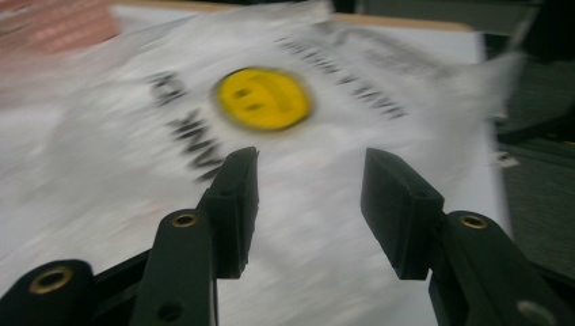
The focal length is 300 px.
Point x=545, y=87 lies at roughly 1470 mm from the camera.
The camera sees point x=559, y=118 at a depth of 1098 mm.
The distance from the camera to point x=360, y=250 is 172 mm.
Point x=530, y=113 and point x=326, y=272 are 1620 mm apart.
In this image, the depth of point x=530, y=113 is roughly 1331 mm.
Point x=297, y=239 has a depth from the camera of 180 mm.
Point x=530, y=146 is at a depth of 1154 mm.
